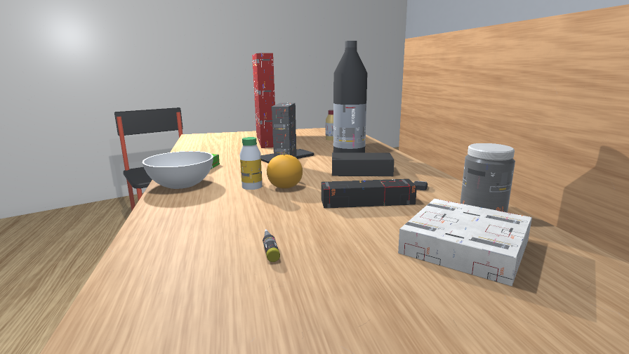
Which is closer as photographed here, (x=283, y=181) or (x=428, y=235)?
(x=428, y=235)

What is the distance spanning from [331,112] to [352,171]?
45.7cm

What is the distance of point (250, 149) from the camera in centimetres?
77.0

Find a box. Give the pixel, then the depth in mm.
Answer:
[368, 193], 681 mm

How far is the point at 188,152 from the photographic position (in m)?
0.88

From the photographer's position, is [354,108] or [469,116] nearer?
[354,108]

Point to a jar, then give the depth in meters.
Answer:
(488, 176), 0.591 meters

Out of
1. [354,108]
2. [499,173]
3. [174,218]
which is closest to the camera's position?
[499,173]

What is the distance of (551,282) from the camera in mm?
446

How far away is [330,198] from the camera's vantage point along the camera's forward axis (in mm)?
677

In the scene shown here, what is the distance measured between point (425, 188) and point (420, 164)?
21.8cm

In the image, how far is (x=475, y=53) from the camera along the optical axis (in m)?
1.12

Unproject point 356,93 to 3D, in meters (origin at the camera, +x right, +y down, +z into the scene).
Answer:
(0.108, -0.212, 0.944)

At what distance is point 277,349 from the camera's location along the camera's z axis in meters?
0.34

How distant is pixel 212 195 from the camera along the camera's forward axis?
0.76 m

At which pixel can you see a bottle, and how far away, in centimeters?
(250,164), 77.4 centimeters

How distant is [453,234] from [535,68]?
65.2 centimetres

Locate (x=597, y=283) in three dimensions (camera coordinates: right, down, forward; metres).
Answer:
(0.337, 0.127, 0.442)

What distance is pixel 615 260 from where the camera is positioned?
1.613ft

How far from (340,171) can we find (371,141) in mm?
436

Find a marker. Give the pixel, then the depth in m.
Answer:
[271,247], 0.499 m
